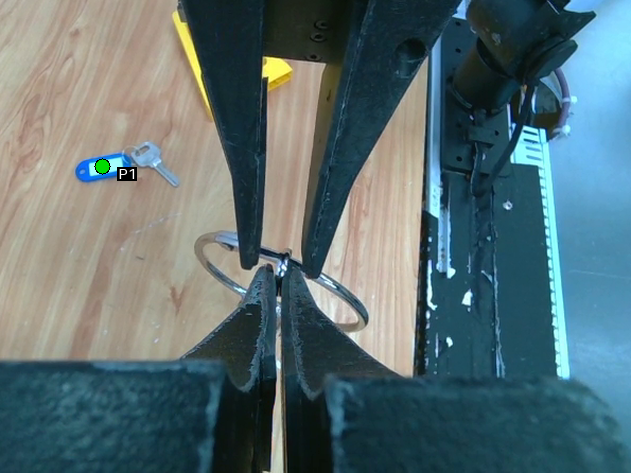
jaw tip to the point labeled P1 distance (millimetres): 309
